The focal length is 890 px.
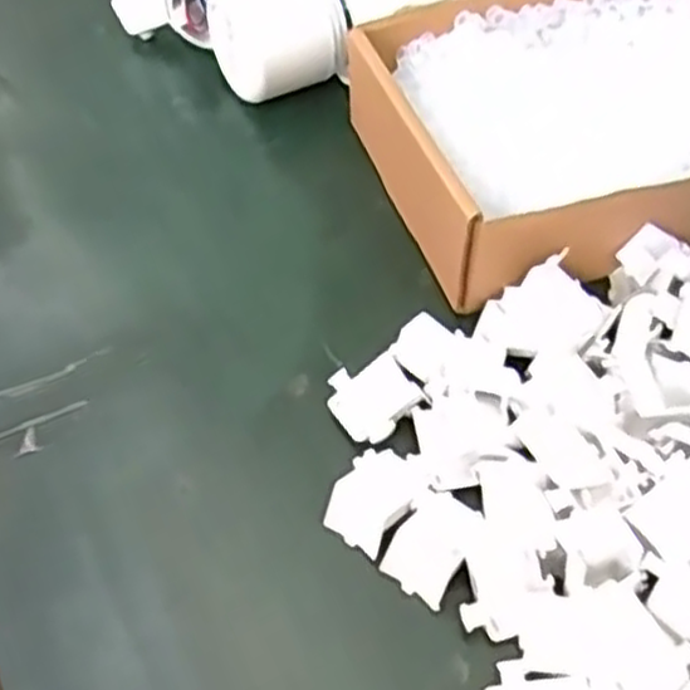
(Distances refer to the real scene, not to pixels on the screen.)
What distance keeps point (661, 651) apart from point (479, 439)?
3.18 inches

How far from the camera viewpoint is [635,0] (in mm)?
410

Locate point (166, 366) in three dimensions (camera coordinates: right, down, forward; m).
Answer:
(-0.068, 0.008, 0.338)

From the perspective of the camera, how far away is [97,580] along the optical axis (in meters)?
0.287

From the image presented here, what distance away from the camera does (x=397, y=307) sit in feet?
1.152

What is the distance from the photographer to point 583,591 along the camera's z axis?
26.8cm

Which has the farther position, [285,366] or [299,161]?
[299,161]

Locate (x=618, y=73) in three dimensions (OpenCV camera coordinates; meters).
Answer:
(0.119, -0.118, 0.390)

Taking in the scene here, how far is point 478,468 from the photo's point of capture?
0.302 metres

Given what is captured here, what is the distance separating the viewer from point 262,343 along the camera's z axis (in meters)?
0.342

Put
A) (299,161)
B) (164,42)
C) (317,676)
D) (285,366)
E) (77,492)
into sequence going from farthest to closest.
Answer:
(164,42) → (299,161) → (285,366) → (77,492) → (317,676)

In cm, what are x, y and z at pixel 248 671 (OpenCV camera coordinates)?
(-2.9, 9.8, 27.3)

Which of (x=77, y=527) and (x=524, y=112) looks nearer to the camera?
(x=77, y=527)

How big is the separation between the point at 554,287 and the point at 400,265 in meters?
0.063

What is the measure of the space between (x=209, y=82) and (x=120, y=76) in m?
0.048

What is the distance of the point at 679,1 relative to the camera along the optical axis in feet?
1.335

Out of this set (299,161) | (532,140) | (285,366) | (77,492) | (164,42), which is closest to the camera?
(77,492)

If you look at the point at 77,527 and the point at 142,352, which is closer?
the point at 77,527

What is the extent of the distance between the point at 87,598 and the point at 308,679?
7.4 centimetres

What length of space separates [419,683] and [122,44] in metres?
0.364

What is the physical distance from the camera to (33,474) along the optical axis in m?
0.308

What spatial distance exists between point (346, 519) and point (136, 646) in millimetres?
76

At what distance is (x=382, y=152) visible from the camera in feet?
1.335
